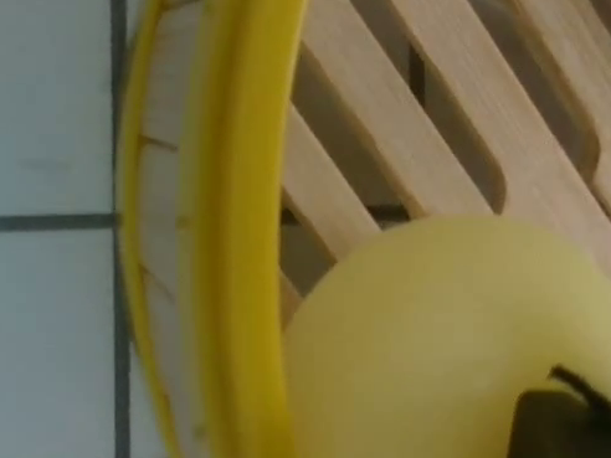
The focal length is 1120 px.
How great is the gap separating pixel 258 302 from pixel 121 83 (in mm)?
70

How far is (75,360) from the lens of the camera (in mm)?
170

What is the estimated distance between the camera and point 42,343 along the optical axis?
0.17 metres

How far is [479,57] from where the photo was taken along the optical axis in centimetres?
15.1

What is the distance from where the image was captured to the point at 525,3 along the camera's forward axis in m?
0.15

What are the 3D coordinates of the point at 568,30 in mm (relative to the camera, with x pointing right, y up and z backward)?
(35, 27, -155)

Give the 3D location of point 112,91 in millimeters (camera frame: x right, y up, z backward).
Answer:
(-29, 21, -167)

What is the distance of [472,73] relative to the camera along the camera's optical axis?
0.493 ft

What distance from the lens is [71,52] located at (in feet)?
0.54

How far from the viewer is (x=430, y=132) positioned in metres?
0.15

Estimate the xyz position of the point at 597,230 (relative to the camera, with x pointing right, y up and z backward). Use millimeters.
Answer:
(39, 0, -158)

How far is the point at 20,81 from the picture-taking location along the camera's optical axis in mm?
162

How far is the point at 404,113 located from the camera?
0.15 meters
